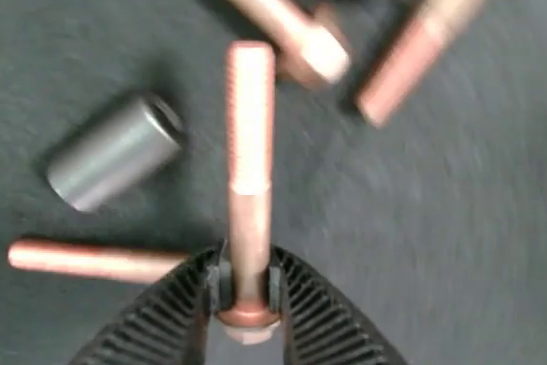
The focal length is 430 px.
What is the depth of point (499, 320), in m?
0.173
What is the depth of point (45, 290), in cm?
14.8
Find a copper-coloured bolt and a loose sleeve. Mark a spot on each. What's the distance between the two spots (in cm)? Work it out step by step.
Copper-coloured bolt: pixel (250, 164), depth ≈ 10.2 cm
Loose sleeve: pixel (115, 153), depth ≈ 11.1 cm
Gap across the image ≈ 3.5 cm
Depth gap = 11.1 − 10.2 = 0.9 cm
Distance = √(gap across the image² + depth gap²) = √(3.5² + 0.9²) = 3.6 cm
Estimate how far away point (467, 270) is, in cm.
15.9
